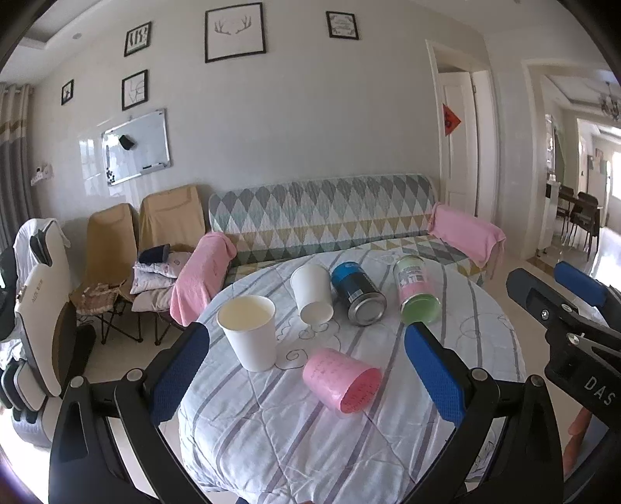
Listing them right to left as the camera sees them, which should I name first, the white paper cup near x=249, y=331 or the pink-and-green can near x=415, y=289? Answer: the pink-and-green can
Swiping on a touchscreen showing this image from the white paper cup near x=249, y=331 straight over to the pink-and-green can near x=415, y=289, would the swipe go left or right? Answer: right
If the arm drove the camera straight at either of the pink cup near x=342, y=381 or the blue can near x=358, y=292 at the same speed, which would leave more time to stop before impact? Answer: the blue can
